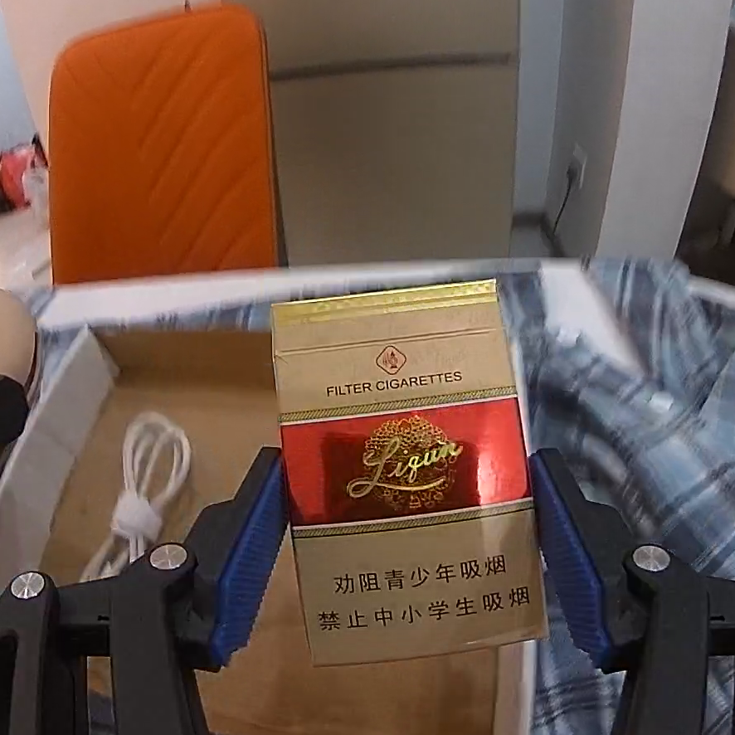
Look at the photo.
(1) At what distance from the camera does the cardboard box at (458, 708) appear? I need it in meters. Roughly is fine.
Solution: 0.16 m.
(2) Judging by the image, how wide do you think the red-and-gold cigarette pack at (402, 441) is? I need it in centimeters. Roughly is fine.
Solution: I'd say 5 cm.
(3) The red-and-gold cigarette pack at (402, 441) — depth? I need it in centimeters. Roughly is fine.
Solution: Somewhere near 11 cm.
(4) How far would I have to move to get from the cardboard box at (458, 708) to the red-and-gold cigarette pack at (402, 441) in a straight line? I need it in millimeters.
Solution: My estimate is 132 mm.
